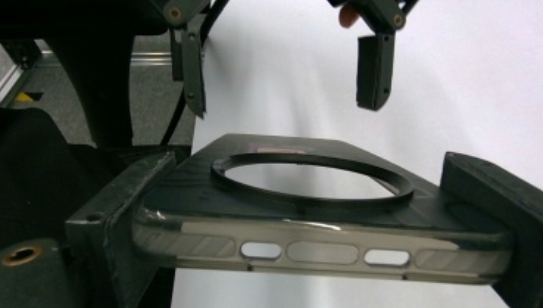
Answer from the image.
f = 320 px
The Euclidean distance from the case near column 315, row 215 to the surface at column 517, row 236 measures 4.2 centimetres.
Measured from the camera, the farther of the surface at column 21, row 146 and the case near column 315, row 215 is the surface at column 21, row 146.
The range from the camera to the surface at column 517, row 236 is 6.5 centimetres.
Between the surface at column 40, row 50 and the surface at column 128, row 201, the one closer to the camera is the surface at column 128, row 201.
